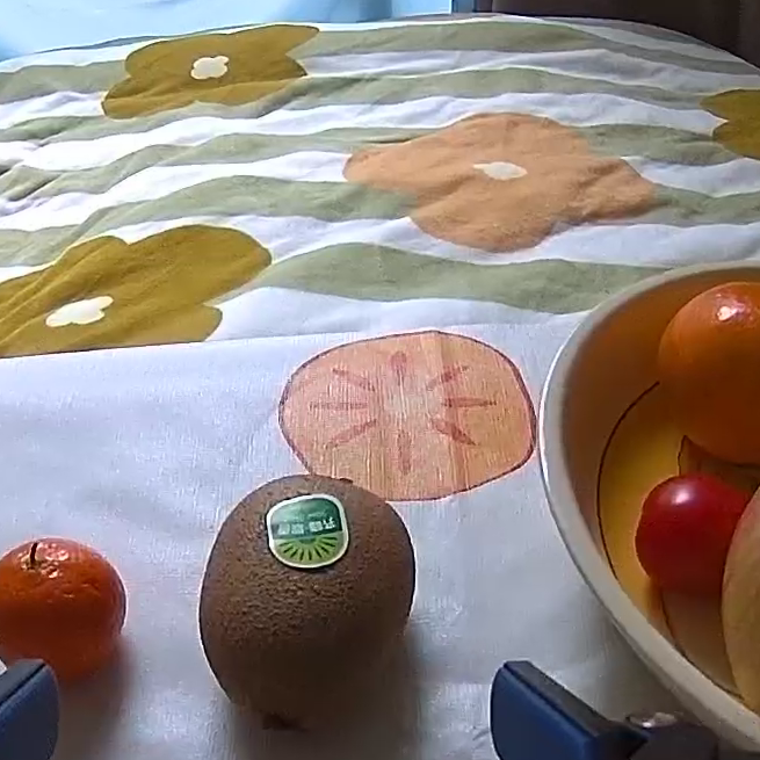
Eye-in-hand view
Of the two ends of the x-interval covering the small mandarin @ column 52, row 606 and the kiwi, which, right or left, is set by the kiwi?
right
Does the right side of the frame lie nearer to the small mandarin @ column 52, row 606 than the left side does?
no
